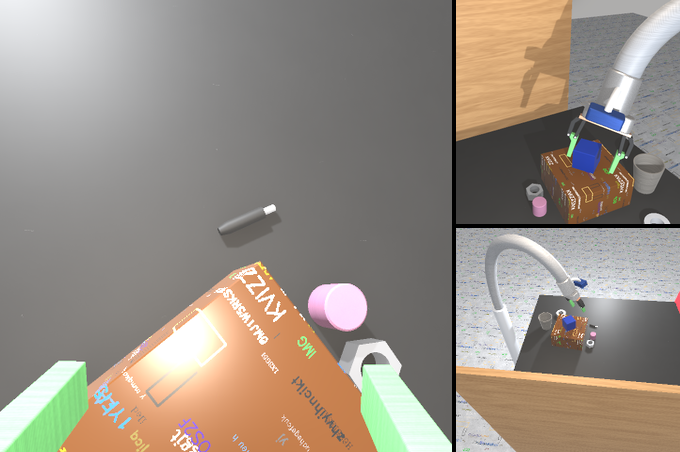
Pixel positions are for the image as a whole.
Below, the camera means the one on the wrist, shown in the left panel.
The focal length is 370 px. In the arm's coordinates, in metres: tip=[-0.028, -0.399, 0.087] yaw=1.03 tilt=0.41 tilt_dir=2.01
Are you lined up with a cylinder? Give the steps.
Cylinder: at (338, 306)
Where the gripper would land: (202, 352)
Error right in the picture ≈ 0.099 m
Error up in the picture ≈ 0.021 m
Picture right, in the arm's axes = (cos(yaw), sin(yaw)) = (cos(1.03), sin(1.03)) = (0.515, 0.857)
Picture up, in the arm's axes = (-sin(yaw), cos(yaw)) = (-0.857, 0.515)
Move = error right × picture right + error up × picture up = 0.099 × (0.515, 0.857) + 0.021 × (-0.857, 0.515) = (0.033, 0.096) m
New position = tip + move = (-0.028, -0.399) + (0.033, 0.096) = (0.005, -0.303) m
Length of the move = √(0.033² + 0.096²) = 0.102 m
Lined up (within 0.02 m)? 0.102 ≥ 0.02, so no
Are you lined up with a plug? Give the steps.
Plug: at (245, 220)
Where the gripper would land: (202, 352)
Error right in the picture ≈ 0.036 m
Error up in the picture ≈ 0.084 m
Picture right, in the arm's axes = (cos(yaw), sin(yaw)) = (cos(1.03), sin(1.03)) = (0.515, 0.857)
Picture up, in the arm's axes = (-sin(yaw), cos(yaw)) = (-0.857, 0.515)
Move = error right × picture right + error up × picture up = 0.036 × (0.515, 0.857) + 0.084 × (-0.857, 0.515) = (-0.053, 0.074) m
New position = tip + move = (-0.028, -0.399) + (-0.053, 0.074) = (-0.081, -0.325) m
Length of the move = √((-0.053)² + 0.074²) = 0.091 m
Lined up (within 0.02 m)? 0.091 ≥ 0.02, so no
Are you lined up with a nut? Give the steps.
Nut: at (360, 350)
Where the gripper would land: (202, 352)
Error right in the picture ≈ 0.123 m
Error up in the picture ≈ -0.011 m
Picture right, in the arm's axes = (cos(yaw), sin(yaw)) = (cos(1.03), sin(1.03)) = (0.515, 0.857)
Picture up, in the arm's axes = (-sin(yaw), cos(yaw)) = (-0.857, 0.515)
Move = error right × picture right + error up × picture up = 0.123 × (0.515, 0.857) + (-0.011) × (-0.857, 0.515) = (0.073, 0.100) m
New position = tip + move = (-0.028, -0.399) + (0.073, 0.100) = (0.045, -0.299) m
Length of the move = √(0.073² + 0.100²) = 0.124 m
Lined up (within 0.02 m)? 0.124 ≥ 0.02, so no
